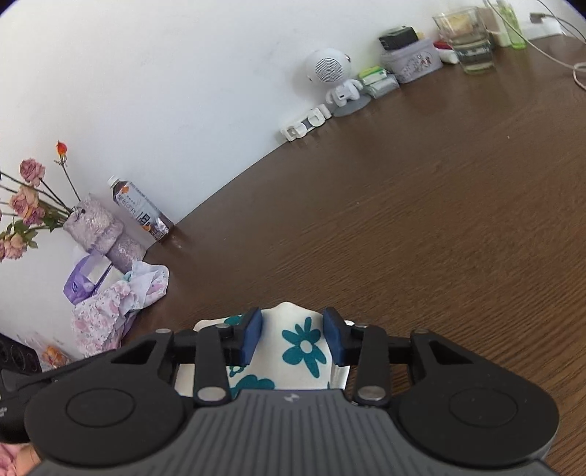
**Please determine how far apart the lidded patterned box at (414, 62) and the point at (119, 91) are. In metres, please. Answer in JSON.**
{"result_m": 0.626}

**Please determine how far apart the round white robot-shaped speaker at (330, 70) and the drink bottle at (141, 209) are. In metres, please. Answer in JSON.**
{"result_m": 0.523}

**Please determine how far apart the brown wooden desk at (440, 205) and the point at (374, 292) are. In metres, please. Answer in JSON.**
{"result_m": 0.094}

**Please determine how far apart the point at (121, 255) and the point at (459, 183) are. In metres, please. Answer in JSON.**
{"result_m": 0.750}

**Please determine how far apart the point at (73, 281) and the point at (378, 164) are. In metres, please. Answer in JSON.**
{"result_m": 0.698}

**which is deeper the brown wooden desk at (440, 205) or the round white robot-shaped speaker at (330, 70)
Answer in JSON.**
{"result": "round white robot-shaped speaker"}

